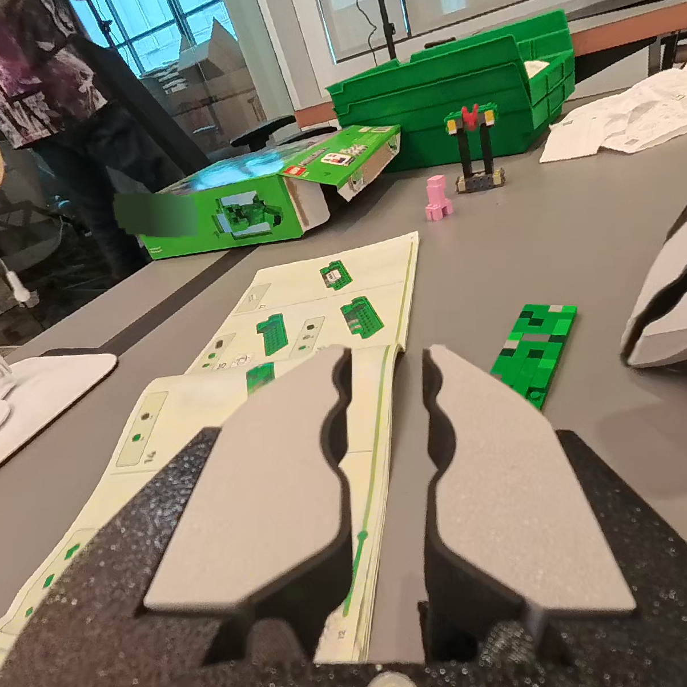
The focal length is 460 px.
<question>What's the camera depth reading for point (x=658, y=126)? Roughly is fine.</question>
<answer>49 cm</answer>
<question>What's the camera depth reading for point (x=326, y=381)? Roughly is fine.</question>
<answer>11 cm</answer>
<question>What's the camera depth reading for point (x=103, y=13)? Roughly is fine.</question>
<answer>487 cm</answer>
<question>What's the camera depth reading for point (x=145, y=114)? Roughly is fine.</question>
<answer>112 cm</answer>
